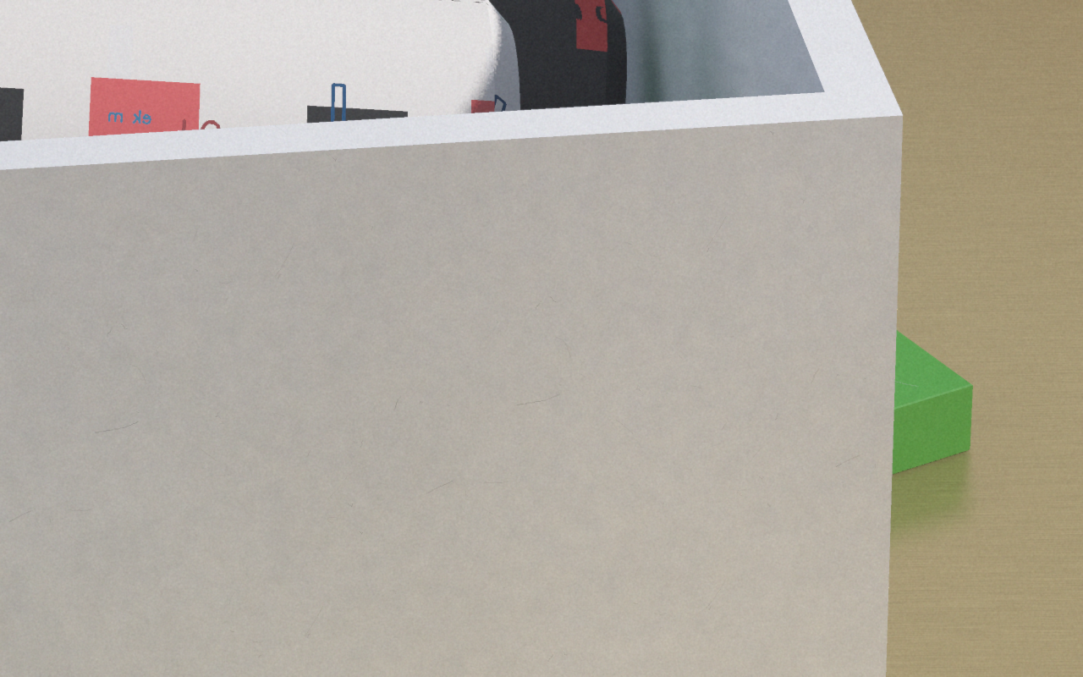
Of the point at (x=332, y=96) and the point at (x=759, y=323), the one with the larger depth is the point at (x=332, y=96).
Of the point at (x=811, y=482) and the point at (x=888, y=661), the one with the larger depth is the point at (x=888, y=661).
Relative to the camera, the point at (x=701, y=316) sits at a depth of 0.463 meters.
Measured point to point, the point at (x=332, y=96) and the point at (x=811, y=482) are 0.144 meters apart.
In this image, the depth of the point at (x=738, y=558) is roughly 0.485 meters.
